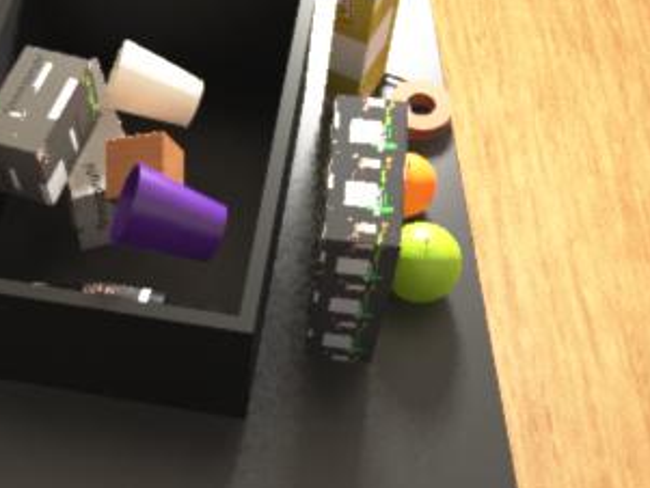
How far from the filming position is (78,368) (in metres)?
1.035

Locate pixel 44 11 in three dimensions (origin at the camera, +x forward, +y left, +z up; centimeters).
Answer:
(121.9, 29.6, 24.5)

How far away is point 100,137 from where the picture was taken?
1.127 metres

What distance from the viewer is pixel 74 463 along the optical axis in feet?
3.409

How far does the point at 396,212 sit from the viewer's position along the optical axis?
970 mm

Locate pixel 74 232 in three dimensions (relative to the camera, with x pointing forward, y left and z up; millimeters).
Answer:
(1172, 256, 13)

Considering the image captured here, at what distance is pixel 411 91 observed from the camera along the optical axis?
1.287 metres

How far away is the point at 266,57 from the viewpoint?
1.240 metres

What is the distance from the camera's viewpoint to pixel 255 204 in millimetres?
1210

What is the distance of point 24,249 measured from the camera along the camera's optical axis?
45.51 inches

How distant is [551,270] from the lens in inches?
84.79
